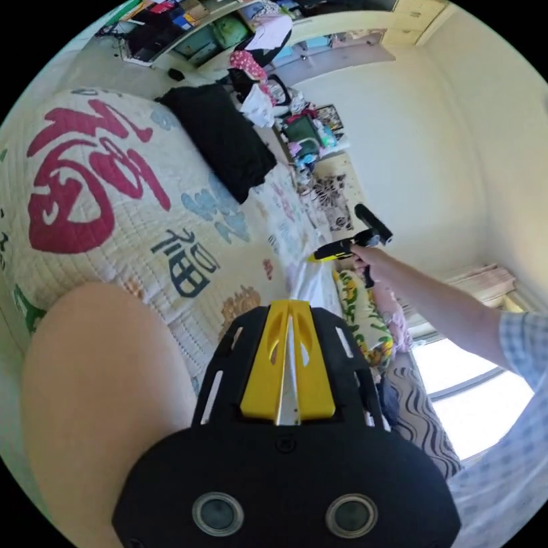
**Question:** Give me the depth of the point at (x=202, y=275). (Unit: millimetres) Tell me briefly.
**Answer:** The point at (x=202, y=275) is at a depth of 242mm.

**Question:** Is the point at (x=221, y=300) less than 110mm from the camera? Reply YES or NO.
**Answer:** NO

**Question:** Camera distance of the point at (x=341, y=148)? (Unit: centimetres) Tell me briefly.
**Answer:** The point at (x=341, y=148) has a depth from the camera of 198.0cm.

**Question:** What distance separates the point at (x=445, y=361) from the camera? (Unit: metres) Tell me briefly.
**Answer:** The point at (x=445, y=361) lies at roughly 1.453m from the camera.

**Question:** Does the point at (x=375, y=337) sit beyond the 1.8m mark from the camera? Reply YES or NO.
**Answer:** NO

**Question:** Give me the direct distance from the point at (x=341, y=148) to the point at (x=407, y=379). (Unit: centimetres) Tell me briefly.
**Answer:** The estimated distance from the point at (x=407, y=379) to the point at (x=341, y=148) is 261.4cm.

